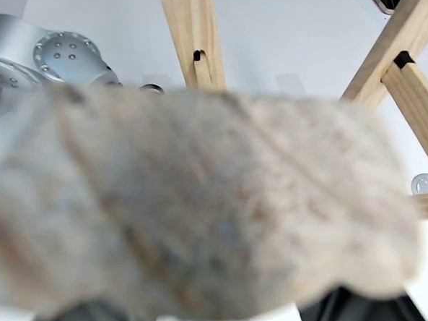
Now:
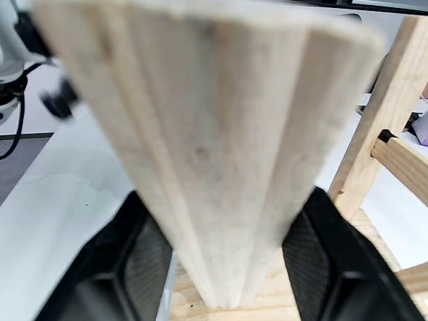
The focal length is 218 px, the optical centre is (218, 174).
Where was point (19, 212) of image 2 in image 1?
[19, 124]
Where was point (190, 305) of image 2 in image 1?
hidden
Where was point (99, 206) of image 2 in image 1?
hidden
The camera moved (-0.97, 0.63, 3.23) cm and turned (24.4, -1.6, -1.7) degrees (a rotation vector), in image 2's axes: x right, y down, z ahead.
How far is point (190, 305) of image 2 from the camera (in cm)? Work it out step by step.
Same point in image 1: hidden, so can't triangulate
Depth ≈ 16.7 cm
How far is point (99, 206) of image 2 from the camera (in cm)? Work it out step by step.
Same point in image 1: hidden, so can't triangulate
Depth ≈ 29.2 cm
